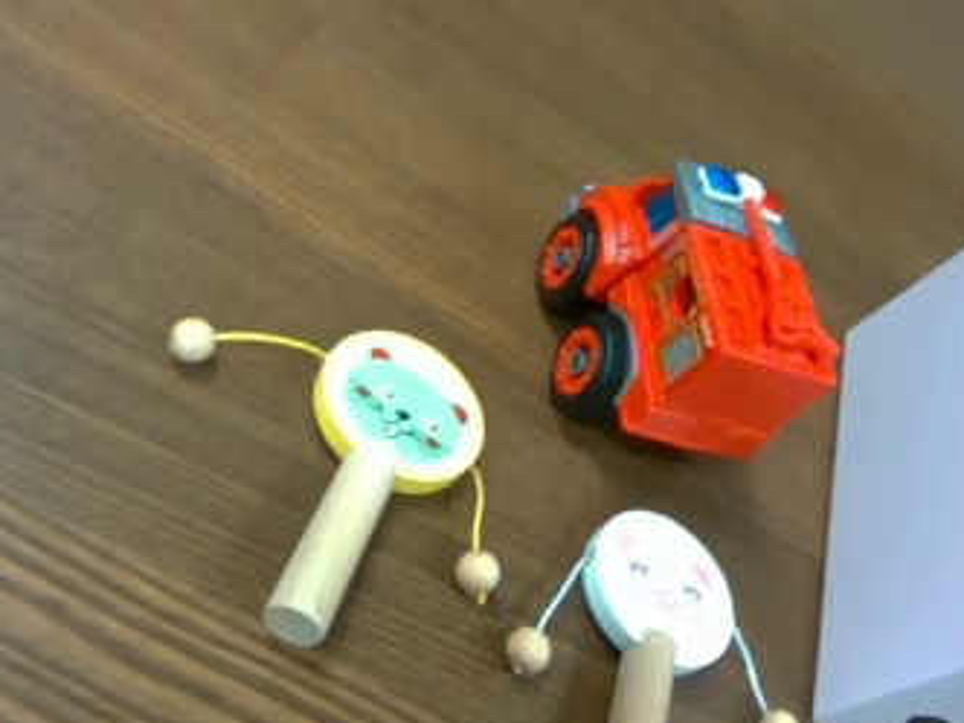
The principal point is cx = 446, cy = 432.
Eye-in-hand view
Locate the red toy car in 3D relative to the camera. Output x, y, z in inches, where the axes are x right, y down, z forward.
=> (2.7, -0.8, 10.2)
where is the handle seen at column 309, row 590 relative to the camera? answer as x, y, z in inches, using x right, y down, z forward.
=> (-1.2, 1.4, 8.4)
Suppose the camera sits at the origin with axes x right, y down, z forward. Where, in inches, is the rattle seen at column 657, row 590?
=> (2.5, 1.8, 10.8)
